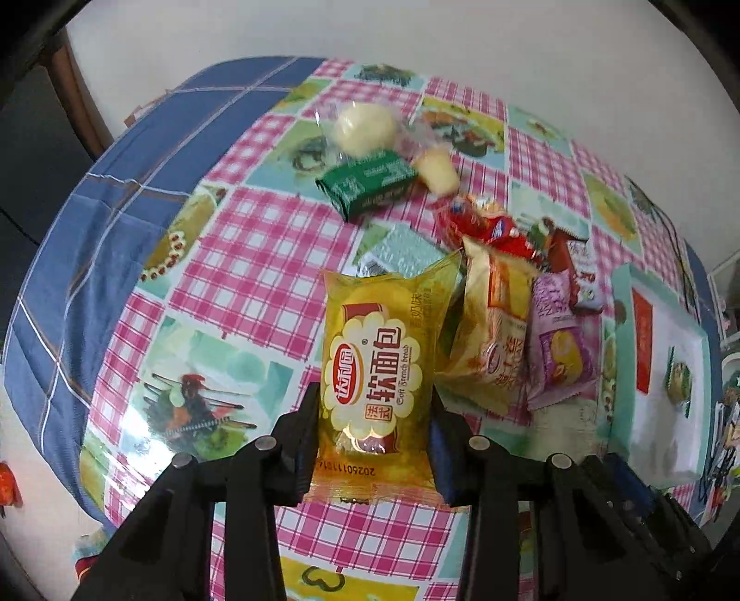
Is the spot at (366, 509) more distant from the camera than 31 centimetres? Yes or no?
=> No.
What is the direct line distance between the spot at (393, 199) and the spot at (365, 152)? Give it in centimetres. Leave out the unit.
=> 5.1
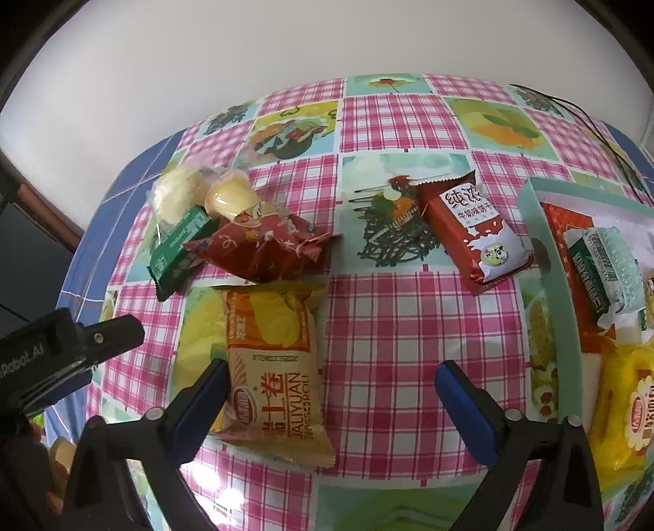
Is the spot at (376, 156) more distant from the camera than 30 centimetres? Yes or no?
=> No.
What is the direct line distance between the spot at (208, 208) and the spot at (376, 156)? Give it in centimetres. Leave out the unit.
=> 15.1
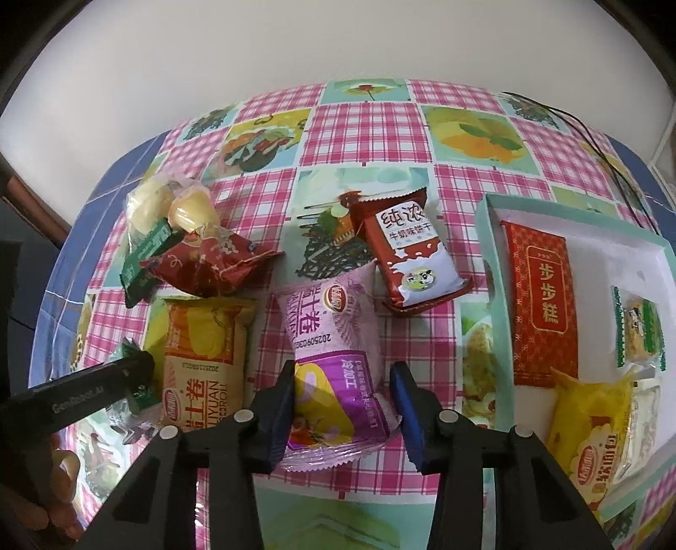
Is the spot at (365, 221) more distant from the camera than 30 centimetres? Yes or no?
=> No.
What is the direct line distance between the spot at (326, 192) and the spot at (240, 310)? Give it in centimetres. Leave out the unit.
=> 11.9
